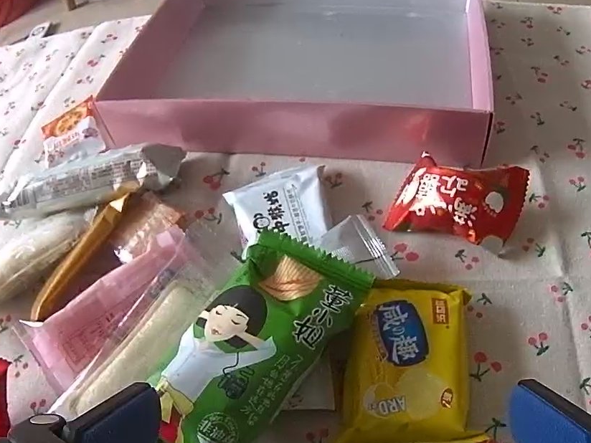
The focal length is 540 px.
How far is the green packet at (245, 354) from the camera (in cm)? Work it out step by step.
Actual size ≈ 4.8 cm
Endpoints: (196, 319), (293, 389)
Size in pixels = √((293 − 196)² + (389 − 319)²) = 120 px
Distance = focal length × actual size / size in pixels = 540 × 4.8 / 120 = 21.6 cm
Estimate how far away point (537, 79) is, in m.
0.362
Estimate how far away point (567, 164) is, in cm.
31.2
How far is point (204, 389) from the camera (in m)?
0.191
